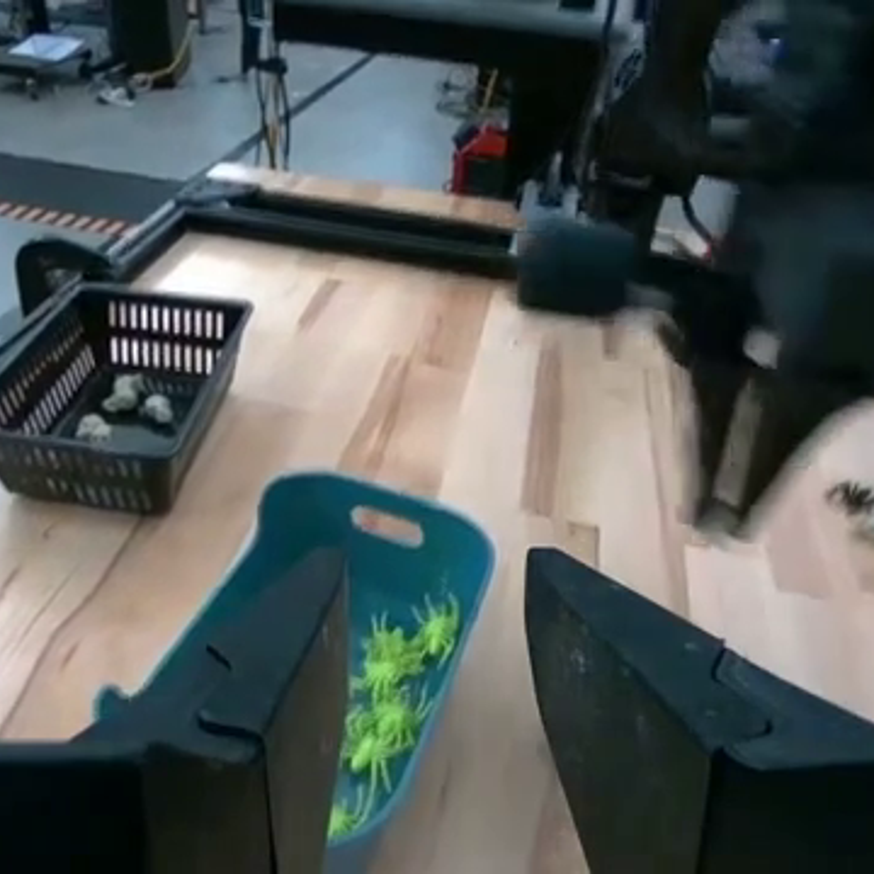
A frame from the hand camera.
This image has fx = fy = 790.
Need depth of the teal bin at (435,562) from the camera. Tell me briefly.
Looks like 33.8 cm.
Need depth of the tiny lime-green spider at (440,620) from the camera. Tell me briefly.
Looks like 33.6 cm.
Need depth of the black basket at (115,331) from the camera. Tell me briefly.
Looks like 49.3 cm.
How should I move, left or right, to get my gripper in line with the black basket? Tell me briefly.
Should be left.
